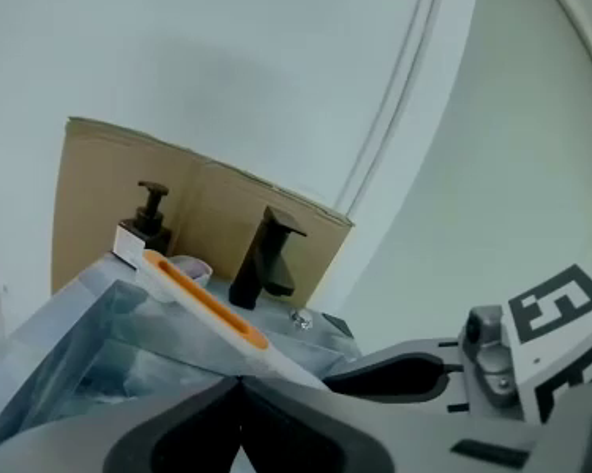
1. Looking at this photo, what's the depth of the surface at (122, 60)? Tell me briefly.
About 31.7 cm from the camera.
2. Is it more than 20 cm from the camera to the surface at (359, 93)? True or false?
true
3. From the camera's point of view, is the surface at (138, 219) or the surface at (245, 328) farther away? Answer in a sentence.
The surface at (138, 219) lies farther out.
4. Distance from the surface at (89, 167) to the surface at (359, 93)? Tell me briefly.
Roughly 54.5 cm in a straight line.
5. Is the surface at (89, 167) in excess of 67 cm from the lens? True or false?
false
